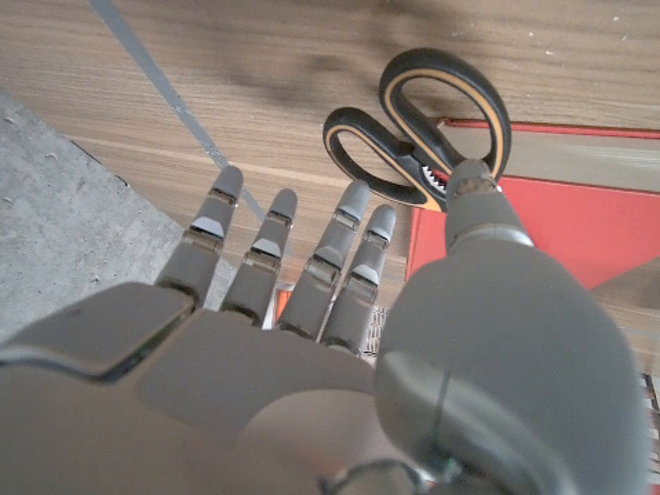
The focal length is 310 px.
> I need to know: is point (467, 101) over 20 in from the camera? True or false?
False.
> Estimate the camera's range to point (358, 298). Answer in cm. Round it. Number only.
13
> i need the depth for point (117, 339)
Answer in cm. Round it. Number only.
6
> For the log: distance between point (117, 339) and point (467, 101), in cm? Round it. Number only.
20
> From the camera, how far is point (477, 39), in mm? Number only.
150
